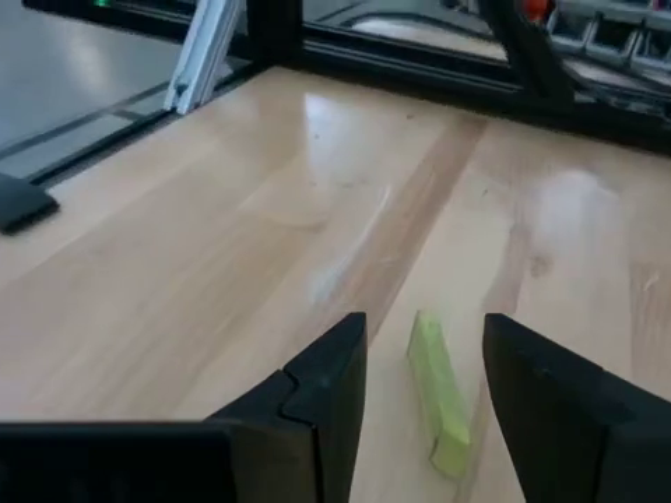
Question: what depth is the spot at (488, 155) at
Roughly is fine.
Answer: 11 in

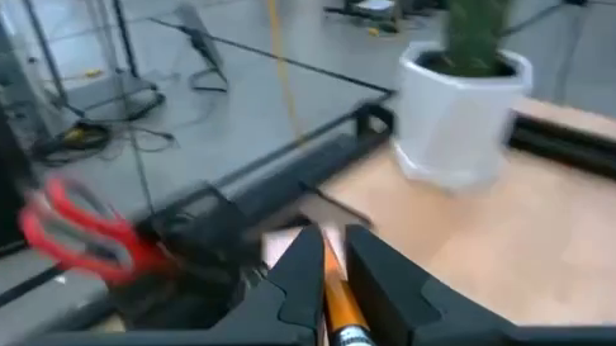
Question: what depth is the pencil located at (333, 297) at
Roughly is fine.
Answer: 3 in

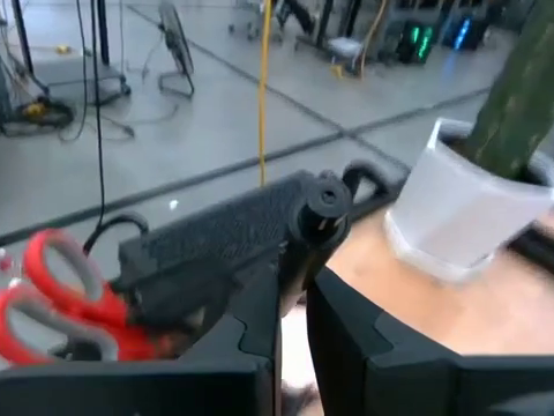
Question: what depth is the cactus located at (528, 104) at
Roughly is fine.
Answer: 14 in

